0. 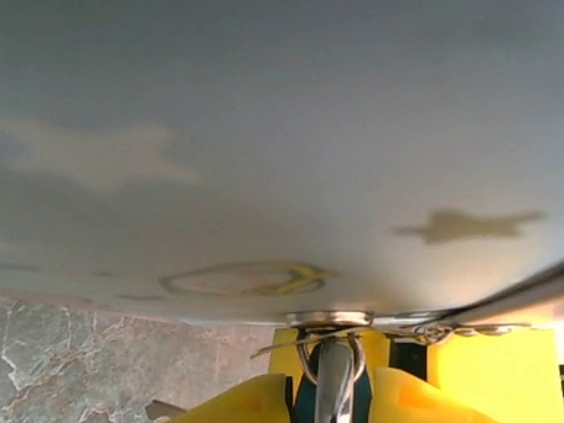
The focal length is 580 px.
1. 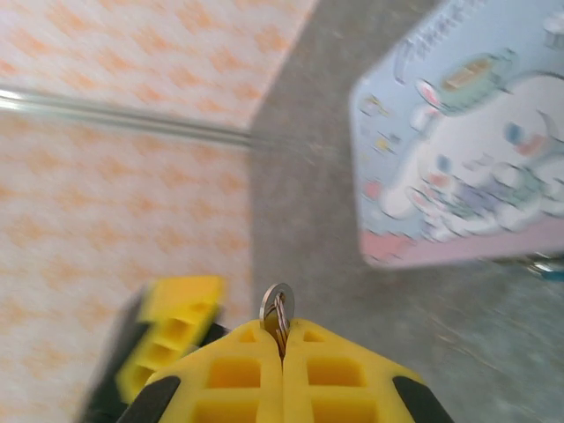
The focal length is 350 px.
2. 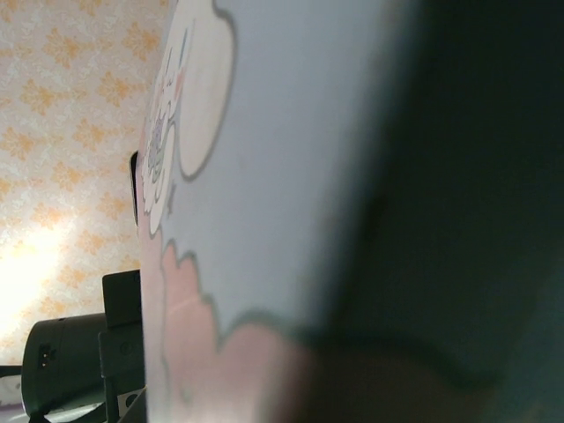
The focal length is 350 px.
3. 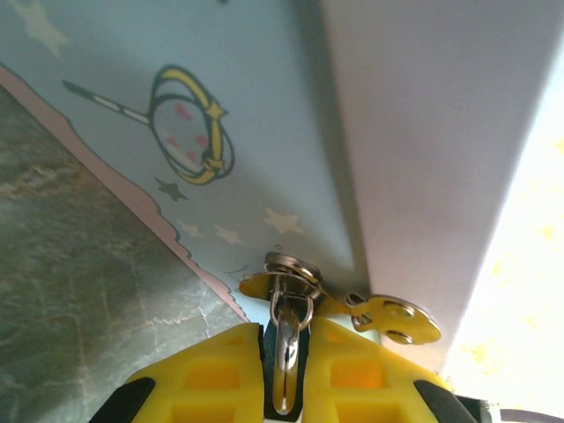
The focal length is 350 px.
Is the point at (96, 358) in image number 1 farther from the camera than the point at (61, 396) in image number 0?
Yes

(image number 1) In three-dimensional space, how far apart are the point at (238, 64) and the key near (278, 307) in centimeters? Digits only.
62.1

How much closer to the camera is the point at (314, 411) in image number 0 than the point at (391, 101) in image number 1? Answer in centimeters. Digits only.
13.0

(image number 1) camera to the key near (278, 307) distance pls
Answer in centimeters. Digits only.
9.1

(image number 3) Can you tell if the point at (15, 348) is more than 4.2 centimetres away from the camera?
Yes

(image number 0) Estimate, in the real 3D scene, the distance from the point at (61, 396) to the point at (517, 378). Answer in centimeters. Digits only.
11.8

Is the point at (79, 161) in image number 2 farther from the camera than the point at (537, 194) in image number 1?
Yes

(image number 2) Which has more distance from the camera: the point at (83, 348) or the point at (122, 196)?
point at (122, 196)

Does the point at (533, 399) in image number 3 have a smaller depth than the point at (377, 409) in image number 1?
No

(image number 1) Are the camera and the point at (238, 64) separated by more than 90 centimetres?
No

